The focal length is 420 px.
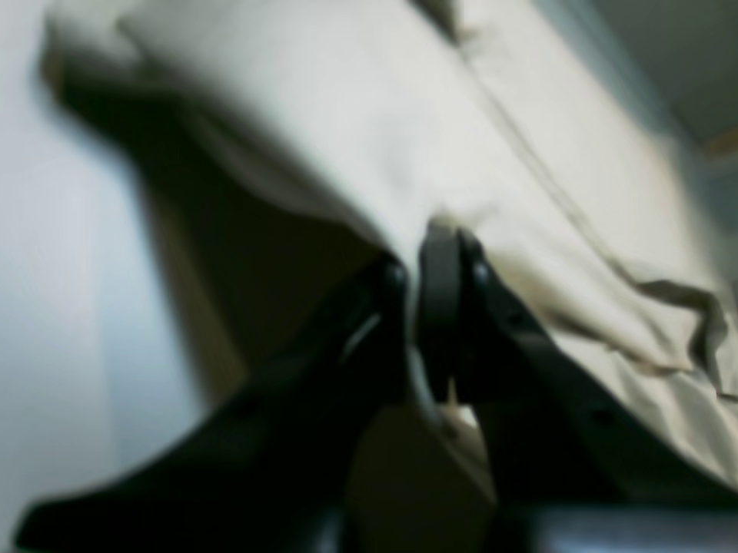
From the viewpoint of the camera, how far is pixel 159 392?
0.490 ft

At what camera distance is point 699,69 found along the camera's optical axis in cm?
47.0

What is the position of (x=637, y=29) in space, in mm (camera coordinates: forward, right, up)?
(452, 314, 291)

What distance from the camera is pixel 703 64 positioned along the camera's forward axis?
465 mm

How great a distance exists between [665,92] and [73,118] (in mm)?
630

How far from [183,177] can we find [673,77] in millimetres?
599

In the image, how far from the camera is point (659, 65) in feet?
1.57

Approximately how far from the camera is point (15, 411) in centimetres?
13.3

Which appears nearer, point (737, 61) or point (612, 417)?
point (612, 417)

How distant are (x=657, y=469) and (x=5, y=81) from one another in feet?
0.69

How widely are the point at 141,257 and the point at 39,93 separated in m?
0.07

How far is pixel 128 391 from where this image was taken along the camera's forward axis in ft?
0.48

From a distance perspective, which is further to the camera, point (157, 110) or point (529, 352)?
point (157, 110)

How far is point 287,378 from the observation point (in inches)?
2.73

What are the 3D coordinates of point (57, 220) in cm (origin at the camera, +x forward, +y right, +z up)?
(15.1, -10.1, 1.9)

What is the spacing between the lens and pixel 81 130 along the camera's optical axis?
0.531 feet

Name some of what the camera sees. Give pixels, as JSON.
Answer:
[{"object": "t-shirt", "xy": [384, 116]}]
